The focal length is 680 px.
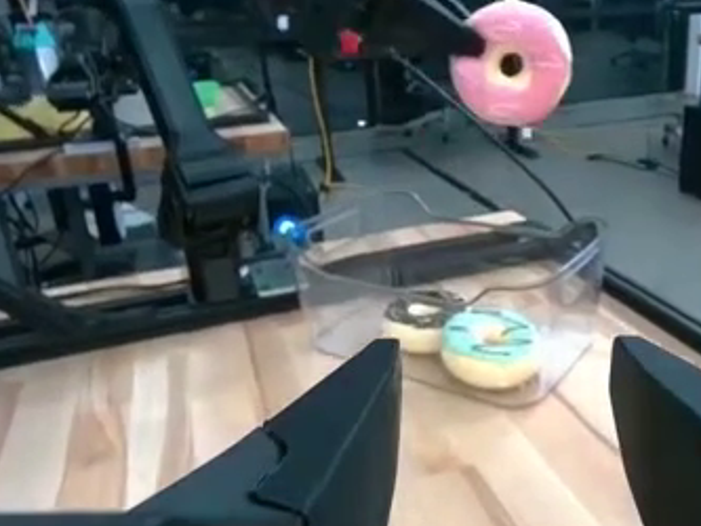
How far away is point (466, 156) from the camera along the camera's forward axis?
474.0 cm

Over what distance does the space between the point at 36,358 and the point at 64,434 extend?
0.147 meters

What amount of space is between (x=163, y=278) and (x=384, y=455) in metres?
0.745

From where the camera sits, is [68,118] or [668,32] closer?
[68,118]

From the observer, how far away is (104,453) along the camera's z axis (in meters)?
0.523

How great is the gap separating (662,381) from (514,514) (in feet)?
1.178

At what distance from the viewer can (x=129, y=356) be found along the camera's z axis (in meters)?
0.663

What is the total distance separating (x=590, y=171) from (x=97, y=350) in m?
4.059

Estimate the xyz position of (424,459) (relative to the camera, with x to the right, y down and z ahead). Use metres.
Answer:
(0.051, 0.134, 0.466)

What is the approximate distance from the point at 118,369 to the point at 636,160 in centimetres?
438.8

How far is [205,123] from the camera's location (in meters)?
0.679

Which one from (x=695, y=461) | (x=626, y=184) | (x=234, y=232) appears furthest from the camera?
(x=626, y=184)

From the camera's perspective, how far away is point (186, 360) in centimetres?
64.5

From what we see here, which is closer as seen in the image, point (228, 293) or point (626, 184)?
point (228, 293)

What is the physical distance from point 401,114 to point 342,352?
15.706ft

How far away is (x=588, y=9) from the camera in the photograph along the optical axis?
4.913 m

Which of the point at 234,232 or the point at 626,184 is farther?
the point at 626,184

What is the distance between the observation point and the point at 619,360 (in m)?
0.097

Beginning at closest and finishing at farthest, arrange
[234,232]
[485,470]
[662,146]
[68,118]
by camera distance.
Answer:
[485,470] → [234,232] → [68,118] → [662,146]

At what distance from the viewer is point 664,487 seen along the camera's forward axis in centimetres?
8.1

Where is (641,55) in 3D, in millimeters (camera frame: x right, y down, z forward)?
(2270, -1630, 5071)

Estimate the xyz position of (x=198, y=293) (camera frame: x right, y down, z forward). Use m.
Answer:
(-0.147, 0.030, 0.714)

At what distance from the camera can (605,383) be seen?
1.706ft
